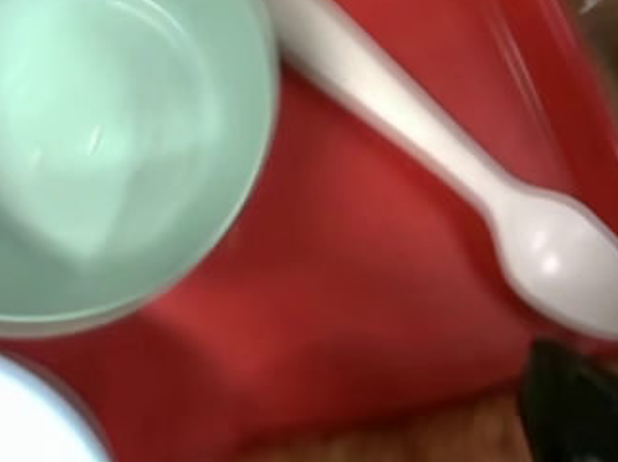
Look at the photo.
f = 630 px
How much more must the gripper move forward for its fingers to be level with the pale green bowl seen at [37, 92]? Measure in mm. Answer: 116
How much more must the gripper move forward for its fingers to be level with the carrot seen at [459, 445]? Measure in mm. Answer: 43
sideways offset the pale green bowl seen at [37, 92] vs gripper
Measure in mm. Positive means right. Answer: -61
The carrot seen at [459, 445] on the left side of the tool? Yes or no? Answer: No.
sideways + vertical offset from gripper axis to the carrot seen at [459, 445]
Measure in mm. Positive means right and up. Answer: [62, -72]
